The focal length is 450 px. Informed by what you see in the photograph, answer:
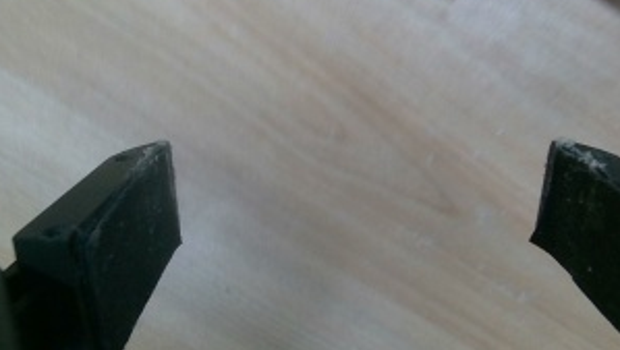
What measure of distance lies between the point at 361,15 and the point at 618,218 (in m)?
0.101

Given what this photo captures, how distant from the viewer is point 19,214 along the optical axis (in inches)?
6.70

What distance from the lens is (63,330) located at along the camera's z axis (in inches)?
2.74

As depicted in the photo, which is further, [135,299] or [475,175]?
[475,175]

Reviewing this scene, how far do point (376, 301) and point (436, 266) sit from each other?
0.027 meters

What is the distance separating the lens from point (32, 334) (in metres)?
0.067

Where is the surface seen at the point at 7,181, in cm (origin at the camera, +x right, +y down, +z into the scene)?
(-10.9, 0.2, 16.7)

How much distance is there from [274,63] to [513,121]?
0.279ft

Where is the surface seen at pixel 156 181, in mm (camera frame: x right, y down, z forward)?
(-30, 1, 90)

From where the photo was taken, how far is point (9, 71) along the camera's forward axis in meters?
0.155

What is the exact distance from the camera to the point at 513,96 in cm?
15.1

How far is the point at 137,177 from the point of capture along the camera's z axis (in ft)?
0.273

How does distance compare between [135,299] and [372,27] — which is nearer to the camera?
[135,299]

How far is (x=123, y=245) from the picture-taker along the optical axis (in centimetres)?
7.8

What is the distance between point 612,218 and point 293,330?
13.3cm

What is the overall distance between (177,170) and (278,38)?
0.194 feet

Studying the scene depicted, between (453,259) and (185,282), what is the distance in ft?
0.334

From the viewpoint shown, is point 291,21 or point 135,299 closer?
point 135,299

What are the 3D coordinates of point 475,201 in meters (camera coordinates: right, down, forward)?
(0.061, 0.010, 0.162)

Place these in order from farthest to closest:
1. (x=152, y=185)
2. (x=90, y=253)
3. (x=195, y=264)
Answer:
(x=195, y=264) → (x=152, y=185) → (x=90, y=253)

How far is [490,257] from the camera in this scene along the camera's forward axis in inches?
6.61

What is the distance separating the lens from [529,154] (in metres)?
0.156

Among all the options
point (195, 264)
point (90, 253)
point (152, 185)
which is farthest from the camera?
point (195, 264)
